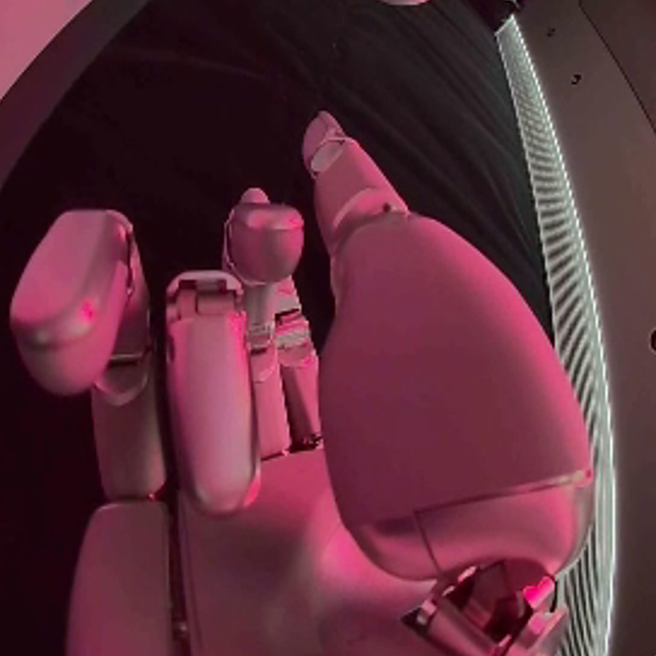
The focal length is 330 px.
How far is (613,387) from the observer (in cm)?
103.4

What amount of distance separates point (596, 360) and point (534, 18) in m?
2.37

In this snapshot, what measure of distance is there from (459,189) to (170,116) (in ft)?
3.45

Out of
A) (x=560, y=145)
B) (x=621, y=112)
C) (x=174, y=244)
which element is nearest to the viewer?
(x=174, y=244)

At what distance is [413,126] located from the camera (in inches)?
43.49

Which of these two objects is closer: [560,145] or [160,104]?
[160,104]

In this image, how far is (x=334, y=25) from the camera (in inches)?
39.35

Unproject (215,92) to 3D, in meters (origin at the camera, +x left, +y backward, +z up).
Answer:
(0.304, -0.728, 0.484)

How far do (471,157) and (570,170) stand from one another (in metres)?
0.74

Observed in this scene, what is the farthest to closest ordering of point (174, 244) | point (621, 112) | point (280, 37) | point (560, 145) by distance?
point (560, 145), point (621, 112), point (280, 37), point (174, 244)

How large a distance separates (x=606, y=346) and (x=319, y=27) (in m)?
1.58

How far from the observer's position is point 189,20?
705mm

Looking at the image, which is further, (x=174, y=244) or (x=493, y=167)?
(x=493, y=167)

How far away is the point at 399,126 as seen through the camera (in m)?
1.06

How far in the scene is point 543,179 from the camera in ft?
4.99

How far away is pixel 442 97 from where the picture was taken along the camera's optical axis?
1.27 metres

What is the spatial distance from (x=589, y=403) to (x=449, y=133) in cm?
110.3

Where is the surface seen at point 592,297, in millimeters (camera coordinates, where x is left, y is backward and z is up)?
(-1199, -1184, 62)

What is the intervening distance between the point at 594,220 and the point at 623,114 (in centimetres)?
54.0

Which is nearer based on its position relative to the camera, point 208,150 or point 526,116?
point 208,150

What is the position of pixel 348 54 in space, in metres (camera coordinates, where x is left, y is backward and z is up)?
(-0.070, -1.008, 0.799)

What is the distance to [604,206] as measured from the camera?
120.4cm

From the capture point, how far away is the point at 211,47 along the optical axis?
0.73 m
